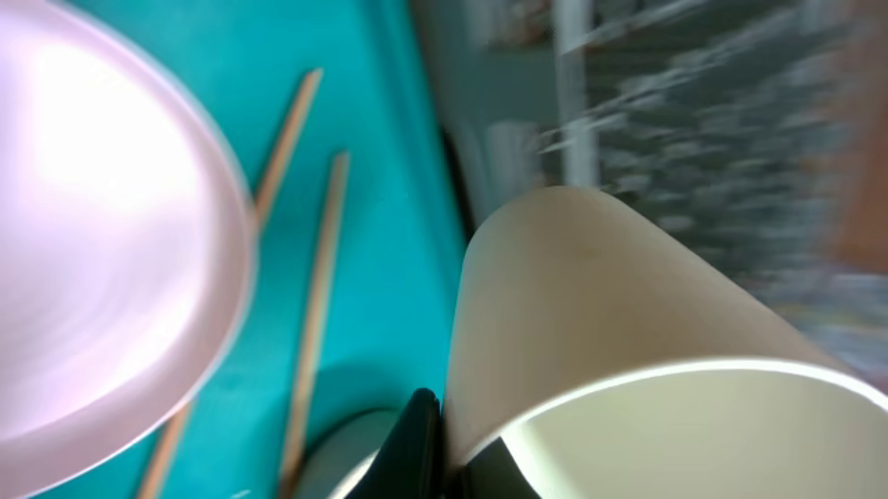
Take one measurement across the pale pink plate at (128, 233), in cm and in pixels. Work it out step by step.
Physical size ≈ 16.0 cm
Edges: (127, 45), (127, 445)
Size in pixels = 445 - 45 = 400 px
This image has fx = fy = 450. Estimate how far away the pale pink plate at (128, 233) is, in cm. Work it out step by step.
Depth = focal length · physical size / size in pixels = 450 · 16.0 / 400 = 18.0 cm
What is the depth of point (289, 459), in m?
0.27
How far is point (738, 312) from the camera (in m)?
0.07
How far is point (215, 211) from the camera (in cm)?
19.3
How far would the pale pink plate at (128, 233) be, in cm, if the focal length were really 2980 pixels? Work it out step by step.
Depth = focal length · physical size / size in pixels = 2980 · 16.0 / 400 = 119.2 cm
